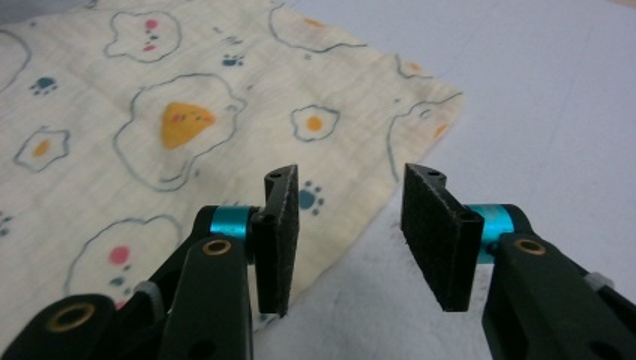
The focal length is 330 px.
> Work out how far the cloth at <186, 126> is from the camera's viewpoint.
The camera is 0.189 m from the cloth at <186, 126>.
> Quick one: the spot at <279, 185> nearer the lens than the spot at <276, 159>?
Yep
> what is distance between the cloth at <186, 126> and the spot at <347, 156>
Around 0.094 m, point to point.
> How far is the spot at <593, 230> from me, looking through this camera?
Depth: 0.152 m.
